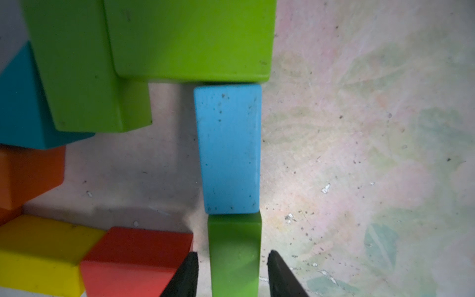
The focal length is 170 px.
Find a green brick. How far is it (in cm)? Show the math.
Pixel: (234, 254)
Edges: (209, 254), (260, 254)
Span in pixels = 260 - 209 = 51 px
Actual span ≈ 2.8 cm
Distance = focal length * actual span / span in pixels = 170 * 2.8 / 51 = 9.3 cm
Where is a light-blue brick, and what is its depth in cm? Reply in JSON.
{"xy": [229, 149], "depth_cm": 7.3}
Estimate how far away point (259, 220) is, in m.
0.085
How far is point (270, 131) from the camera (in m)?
0.099
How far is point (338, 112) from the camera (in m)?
0.096
